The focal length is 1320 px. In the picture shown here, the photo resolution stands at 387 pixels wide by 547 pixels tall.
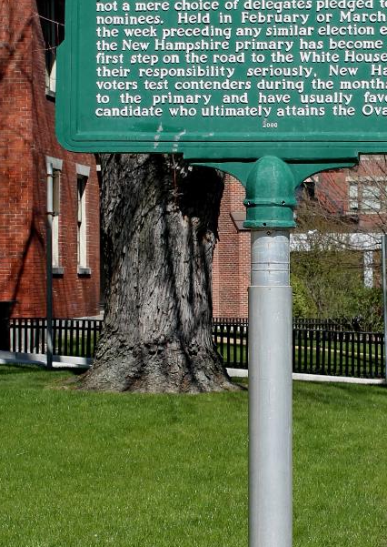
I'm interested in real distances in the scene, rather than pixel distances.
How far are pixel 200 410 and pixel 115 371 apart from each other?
232 centimetres

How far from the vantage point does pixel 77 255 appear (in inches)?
1264

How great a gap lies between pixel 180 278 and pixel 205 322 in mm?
793

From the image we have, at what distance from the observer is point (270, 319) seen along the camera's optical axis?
14.1 feet

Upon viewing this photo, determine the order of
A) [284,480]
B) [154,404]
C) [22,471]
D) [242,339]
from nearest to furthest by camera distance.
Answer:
[284,480] → [22,471] → [154,404] → [242,339]

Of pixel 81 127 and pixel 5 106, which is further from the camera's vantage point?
pixel 5 106

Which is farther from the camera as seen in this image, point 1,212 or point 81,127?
point 1,212

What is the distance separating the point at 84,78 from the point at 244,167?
0.69m

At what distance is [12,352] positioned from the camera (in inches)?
1059

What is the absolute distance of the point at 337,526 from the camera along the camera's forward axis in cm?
963

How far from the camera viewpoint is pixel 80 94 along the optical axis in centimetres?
480

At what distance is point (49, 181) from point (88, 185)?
7.45 meters

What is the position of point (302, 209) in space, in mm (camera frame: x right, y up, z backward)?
(2984, 1732, -35834)

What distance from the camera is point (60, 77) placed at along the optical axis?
4.89 metres

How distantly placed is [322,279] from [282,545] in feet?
105

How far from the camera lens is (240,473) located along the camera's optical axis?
11.6 meters

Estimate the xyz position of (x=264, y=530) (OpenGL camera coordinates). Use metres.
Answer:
(0.23, -0.84, -4.29)

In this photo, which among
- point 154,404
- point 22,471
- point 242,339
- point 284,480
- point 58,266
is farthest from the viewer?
point 58,266

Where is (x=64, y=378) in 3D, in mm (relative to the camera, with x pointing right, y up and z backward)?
(-1871, -1526, -19264)

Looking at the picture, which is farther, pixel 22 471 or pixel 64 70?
pixel 22 471

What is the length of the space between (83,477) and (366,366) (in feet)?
47.9

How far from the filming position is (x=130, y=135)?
472 cm

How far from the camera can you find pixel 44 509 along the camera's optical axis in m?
10.1
